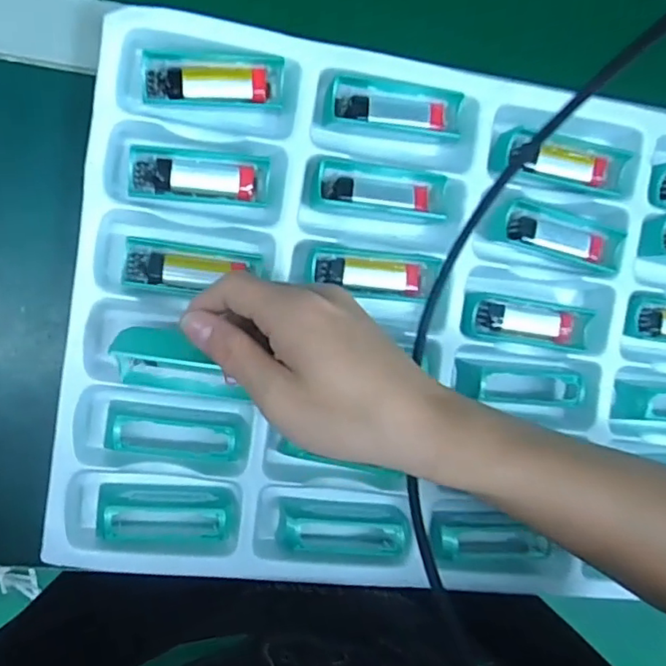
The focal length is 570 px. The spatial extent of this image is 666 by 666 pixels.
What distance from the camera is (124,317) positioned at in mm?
324

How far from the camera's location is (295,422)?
0.836 ft

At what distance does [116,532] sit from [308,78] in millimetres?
288

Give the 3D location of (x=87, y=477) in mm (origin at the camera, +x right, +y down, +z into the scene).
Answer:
(-150, 88, 320)

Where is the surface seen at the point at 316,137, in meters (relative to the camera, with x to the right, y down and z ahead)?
(-0.014, -0.117, 0.347)

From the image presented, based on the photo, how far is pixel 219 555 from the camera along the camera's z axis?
336 mm

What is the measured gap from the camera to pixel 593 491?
0.29 metres

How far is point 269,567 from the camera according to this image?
34.6cm

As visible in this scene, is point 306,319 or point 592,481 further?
point 592,481

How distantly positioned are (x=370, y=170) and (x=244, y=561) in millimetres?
247

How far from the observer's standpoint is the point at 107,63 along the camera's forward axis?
291 millimetres

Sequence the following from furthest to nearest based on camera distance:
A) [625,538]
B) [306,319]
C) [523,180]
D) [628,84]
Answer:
[628,84]
[523,180]
[625,538]
[306,319]

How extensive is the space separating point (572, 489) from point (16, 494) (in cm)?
29.4

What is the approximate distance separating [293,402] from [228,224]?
0.424ft

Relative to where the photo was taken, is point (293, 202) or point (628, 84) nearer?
point (293, 202)

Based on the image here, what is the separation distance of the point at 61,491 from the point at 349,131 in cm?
26.9

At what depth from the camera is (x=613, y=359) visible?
40.9 centimetres

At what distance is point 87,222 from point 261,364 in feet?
0.43

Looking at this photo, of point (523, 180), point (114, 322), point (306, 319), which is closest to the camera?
point (306, 319)

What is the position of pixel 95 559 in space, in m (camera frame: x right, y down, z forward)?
(-0.141, 0.134, 0.311)

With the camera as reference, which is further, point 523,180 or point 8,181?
point 523,180

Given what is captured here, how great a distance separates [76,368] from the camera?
29.7 cm

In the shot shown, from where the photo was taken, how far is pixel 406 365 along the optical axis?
10.99 inches
